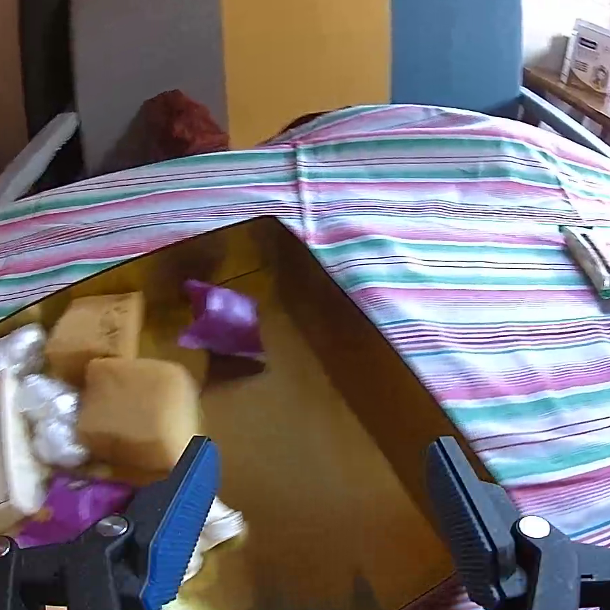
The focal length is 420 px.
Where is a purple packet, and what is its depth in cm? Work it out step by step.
Pixel: (227, 321)
Edge pixels: (219, 354), (227, 288)
Span in pixels = sqrt((227 - 219)^2 + (354 - 288)^2) = 66 px
Actual span: about 4.5 cm
Depth = focal length * actual span / span in pixels = 420 * 4.5 / 66 = 28.6 cm
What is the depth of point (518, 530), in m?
0.071
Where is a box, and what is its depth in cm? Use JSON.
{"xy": [594, 48], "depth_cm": 84.5}
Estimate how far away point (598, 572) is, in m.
0.060
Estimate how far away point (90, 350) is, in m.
0.240
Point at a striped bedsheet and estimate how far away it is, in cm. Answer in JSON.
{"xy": [434, 214], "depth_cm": 42.1}
